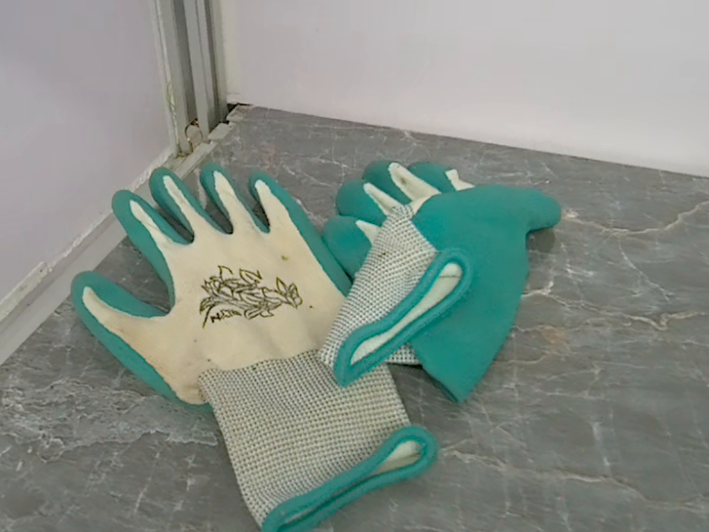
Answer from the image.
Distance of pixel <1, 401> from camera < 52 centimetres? yep
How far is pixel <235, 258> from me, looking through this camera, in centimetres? 30.2 centimetres
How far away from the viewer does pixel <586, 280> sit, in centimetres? 33.0 centimetres
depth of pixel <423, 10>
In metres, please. 0.444 metres
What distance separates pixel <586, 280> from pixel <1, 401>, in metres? 0.269 metres
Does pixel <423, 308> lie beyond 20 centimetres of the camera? yep
